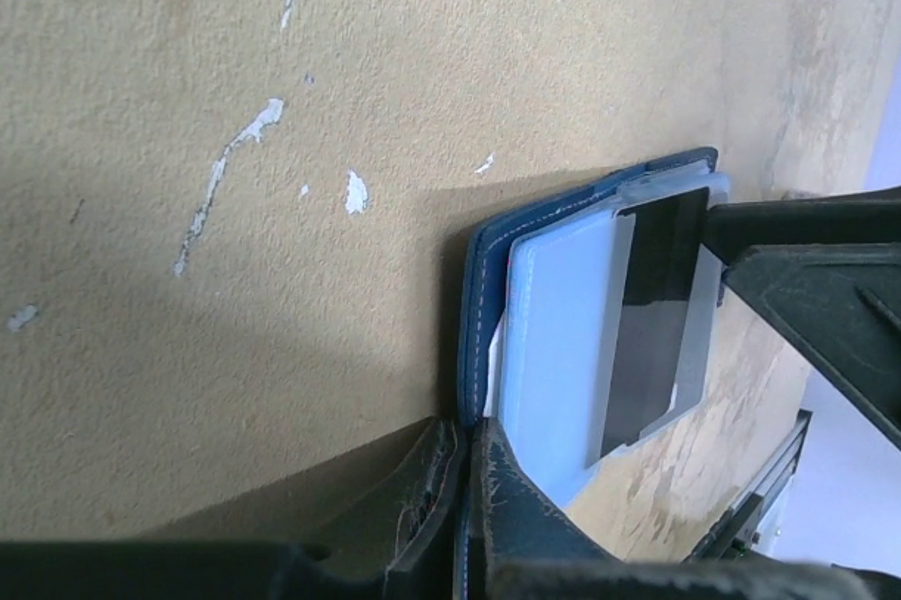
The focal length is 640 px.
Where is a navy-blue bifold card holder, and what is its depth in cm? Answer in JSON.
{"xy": [590, 286], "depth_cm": 16.6}
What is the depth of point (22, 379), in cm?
7.7
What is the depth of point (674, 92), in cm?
20.7
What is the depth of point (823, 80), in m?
0.36
